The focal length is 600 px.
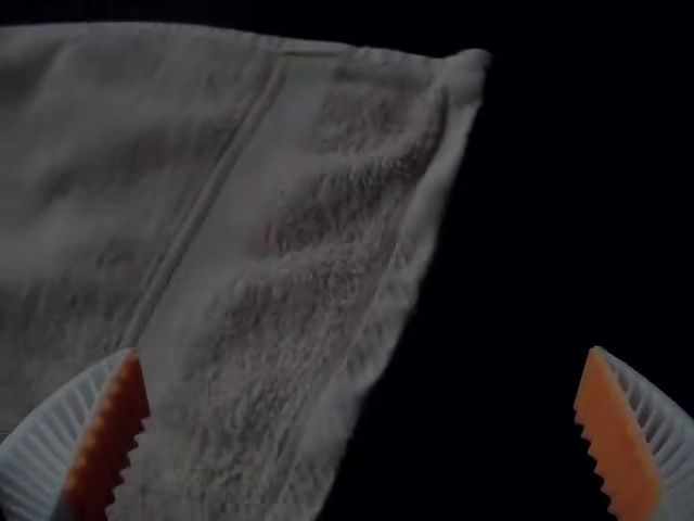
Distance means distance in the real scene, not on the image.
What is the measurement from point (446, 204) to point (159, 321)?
0.106m

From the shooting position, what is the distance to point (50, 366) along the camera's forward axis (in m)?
0.195

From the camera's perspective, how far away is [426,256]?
0.629 feet

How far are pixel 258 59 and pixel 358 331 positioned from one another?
128 millimetres

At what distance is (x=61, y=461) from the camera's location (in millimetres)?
90

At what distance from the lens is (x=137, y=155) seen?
8.83 inches

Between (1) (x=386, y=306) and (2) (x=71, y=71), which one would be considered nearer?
(1) (x=386, y=306)

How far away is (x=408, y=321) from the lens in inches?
7.28

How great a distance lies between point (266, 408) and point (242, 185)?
0.267 feet

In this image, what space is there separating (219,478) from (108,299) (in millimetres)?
78

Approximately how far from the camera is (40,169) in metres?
0.231

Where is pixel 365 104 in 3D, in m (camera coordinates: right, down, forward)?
(0.004, -0.064, 0.219)

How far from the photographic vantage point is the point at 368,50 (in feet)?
0.762

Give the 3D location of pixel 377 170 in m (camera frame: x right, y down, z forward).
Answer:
(0.008, -0.036, 0.206)

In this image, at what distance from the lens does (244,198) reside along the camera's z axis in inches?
8.24

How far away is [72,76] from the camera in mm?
252

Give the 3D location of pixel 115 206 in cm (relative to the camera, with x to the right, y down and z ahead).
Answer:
(-9.4, -2.6, 21.7)

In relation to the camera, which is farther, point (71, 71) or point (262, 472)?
point (71, 71)

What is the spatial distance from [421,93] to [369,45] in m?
0.038
